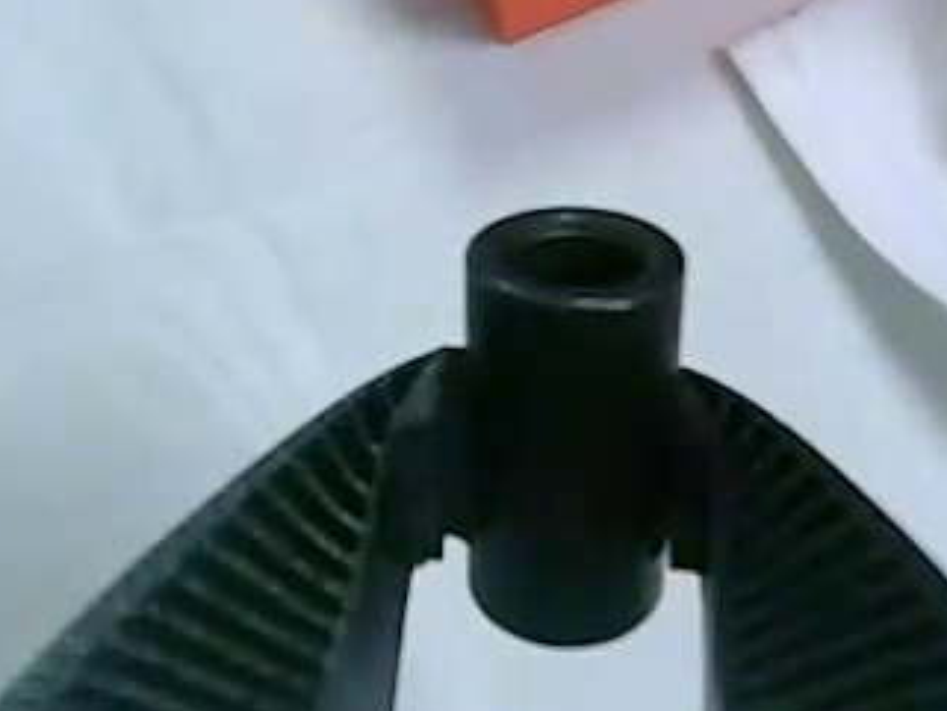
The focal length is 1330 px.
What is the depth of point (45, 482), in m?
0.240
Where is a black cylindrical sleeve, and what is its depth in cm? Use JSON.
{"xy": [576, 314], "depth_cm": 11.9}
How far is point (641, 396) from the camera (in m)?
0.125
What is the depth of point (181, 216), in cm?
25.6
